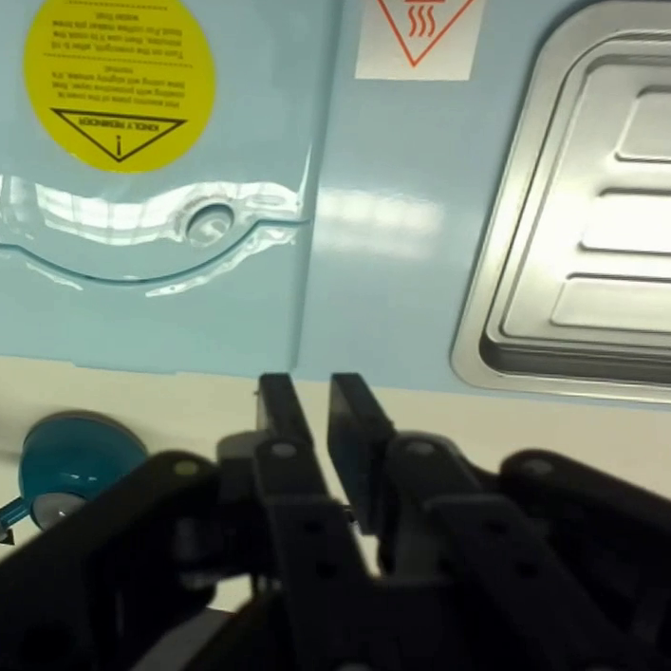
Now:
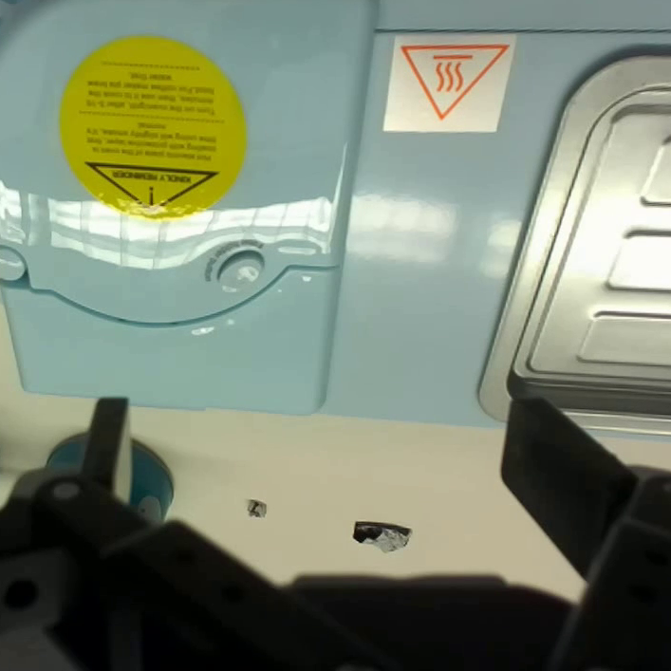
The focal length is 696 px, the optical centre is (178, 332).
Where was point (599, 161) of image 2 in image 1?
[572, 114]
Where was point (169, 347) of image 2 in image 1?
[138, 307]
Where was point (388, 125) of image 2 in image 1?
[360, 73]
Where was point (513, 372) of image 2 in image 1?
[486, 337]
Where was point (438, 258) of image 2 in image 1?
[408, 218]
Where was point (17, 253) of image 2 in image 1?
out of view
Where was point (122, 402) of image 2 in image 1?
moved
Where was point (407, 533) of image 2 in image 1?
hidden
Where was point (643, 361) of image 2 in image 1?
[615, 326]
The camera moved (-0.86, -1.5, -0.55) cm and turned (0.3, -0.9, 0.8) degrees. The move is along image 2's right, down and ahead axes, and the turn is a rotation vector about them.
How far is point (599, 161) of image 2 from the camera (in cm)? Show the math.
Same point in image 1: (572, 114)
Lens distortion: small
Without the rotation = (572, 114) rotated by (-0.3, 0.9, -0.8) degrees = (583, 110)
Shift in y = 110 - 161 = -51 px
Pixels from centre = 110 - 332 = -222 px
Depth = (focal length × move down - pixels from centre × move ahead) / shift = (696 × (-1.5) - (-222) × (-0.55)) / (-51) = (-1044 - 122.1) / (-51) = -1166.1 / (-51) = 22.9 cm
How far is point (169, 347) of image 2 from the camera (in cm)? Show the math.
Same point in image 1: (138, 307)
Lens distortion: small
Without the rotation = (138, 307) rotated by (-0.3, 0.9, -0.8) degrees = (149, 311)
Shift in y = 311 - 347 = -36 px
Pixels from centre = 311 - 332 = -21 px
Depth = (focal length × move down - pixels from centre × move ahead) / shift = (696 × (-1.5) - (-21) × (-0.55)) / (-36) = (-1044 - 11.55) / (-36) = -1055.55 / (-36) = 29.3 cm
